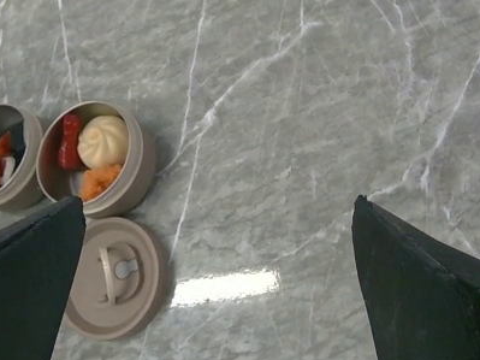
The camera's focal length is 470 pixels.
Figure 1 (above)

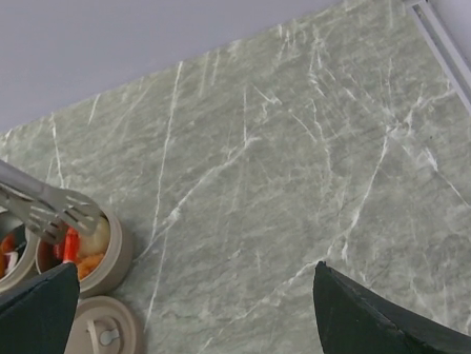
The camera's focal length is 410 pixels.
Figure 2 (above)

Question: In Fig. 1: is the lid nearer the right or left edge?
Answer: left

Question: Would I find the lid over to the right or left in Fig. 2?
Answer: left

